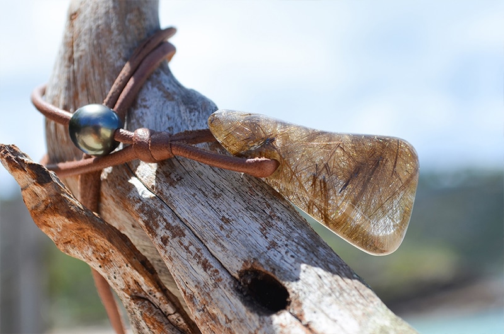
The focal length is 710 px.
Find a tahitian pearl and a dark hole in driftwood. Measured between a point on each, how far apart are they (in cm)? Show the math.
Tahitian pearl: at (94, 129), depth ≈ 15.2 cm
Dark hole in driftwood: at (264, 290), depth ≈ 13.4 cm
Gap in the image plane ≈ 4.7 cm
Depth gap = 15.2 − 13.4 = 1.8 cm
Straight-line distance = √(gap in the image plane² + depth gap²) = √(4.7² + 1.8²) = 5.0 cm
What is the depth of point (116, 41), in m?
0.171
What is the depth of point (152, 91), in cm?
16.7
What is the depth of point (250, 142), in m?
0.144
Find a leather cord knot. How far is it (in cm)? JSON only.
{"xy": [152, 145], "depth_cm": 14.7}
